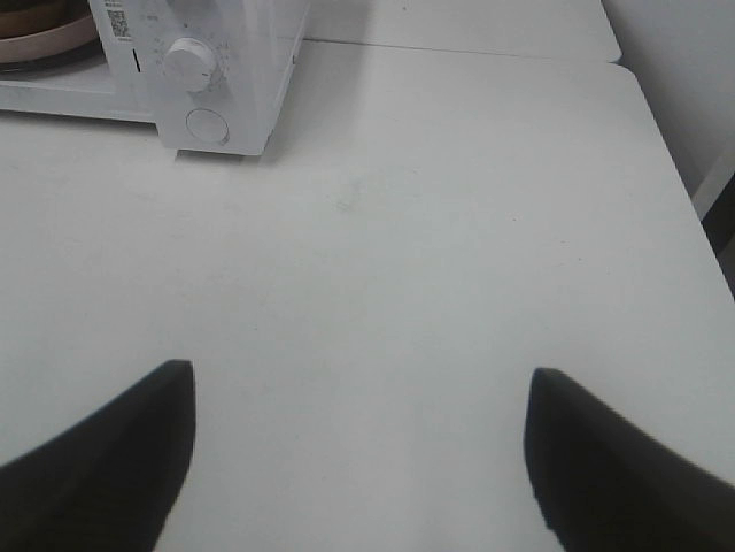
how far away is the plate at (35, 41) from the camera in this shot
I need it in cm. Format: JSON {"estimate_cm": 51.4}
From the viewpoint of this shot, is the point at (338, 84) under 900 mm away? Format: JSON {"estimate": true}
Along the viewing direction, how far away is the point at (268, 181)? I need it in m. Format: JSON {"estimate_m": 0.519}
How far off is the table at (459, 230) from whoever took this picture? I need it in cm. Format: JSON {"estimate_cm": 48.4}
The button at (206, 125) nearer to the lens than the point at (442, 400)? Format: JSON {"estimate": false}
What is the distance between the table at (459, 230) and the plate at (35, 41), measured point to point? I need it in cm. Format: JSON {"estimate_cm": 41.1}
